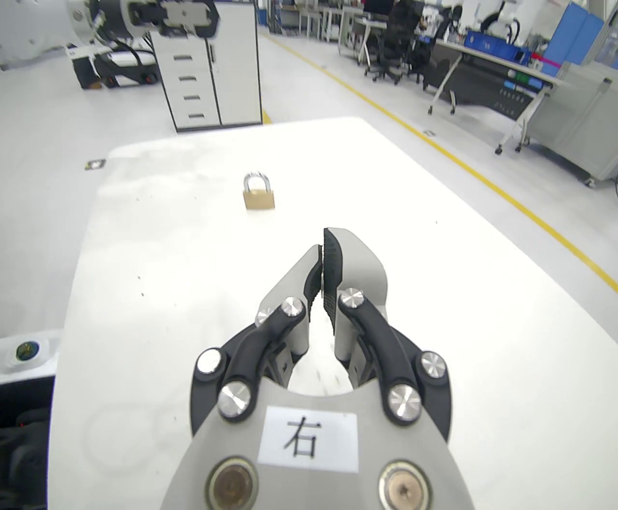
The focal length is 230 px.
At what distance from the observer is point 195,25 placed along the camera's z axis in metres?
0.280

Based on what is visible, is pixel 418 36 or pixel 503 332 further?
pixel 418 36

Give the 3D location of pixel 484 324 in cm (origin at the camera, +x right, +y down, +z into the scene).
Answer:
(19.7, 9.1, 25.3)

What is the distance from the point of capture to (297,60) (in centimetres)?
432.8

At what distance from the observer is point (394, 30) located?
3.449 m

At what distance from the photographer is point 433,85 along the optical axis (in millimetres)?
3328

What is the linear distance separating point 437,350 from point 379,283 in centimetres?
19.2

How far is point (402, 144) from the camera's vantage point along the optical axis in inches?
89.58

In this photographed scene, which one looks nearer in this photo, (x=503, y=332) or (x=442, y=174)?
(x=503, y=332)

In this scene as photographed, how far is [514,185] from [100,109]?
4.462m

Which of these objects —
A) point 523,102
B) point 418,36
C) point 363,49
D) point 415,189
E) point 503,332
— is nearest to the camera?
point 503,332

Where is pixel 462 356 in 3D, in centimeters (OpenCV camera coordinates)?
(15.5, 11.5, 22.9)

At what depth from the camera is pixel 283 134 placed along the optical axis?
546 mm

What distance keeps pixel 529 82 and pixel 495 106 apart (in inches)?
14.15

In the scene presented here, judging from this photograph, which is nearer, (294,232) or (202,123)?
(294,232)

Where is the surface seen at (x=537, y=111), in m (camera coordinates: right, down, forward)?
(2.427, -1.437, 2.266)

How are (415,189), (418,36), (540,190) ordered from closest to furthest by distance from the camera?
(415,189) → (540,190) → (418,36)

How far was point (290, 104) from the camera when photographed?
2851 mm

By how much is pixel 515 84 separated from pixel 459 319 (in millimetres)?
3092

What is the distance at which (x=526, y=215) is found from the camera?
5.280ft

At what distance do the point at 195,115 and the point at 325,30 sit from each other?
196.54 inches

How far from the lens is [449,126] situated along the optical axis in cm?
266.0

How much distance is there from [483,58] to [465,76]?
263 mm
